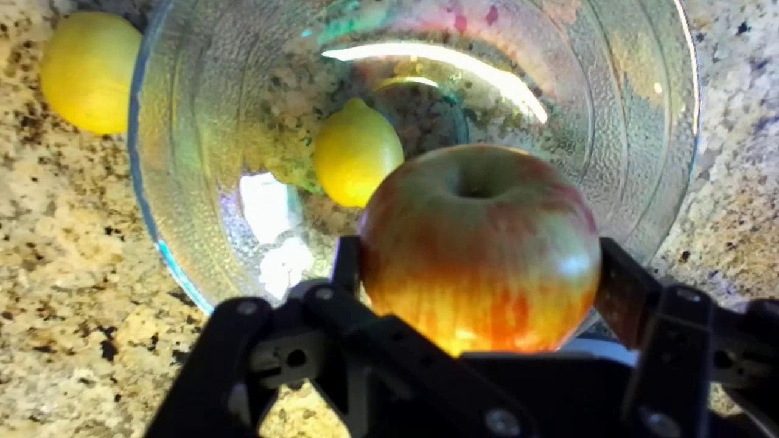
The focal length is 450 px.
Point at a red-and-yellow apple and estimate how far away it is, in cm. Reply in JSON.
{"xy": [480, 256], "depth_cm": 12.4}
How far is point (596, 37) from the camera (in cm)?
25.2
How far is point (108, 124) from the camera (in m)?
0.262
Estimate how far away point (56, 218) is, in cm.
32.9
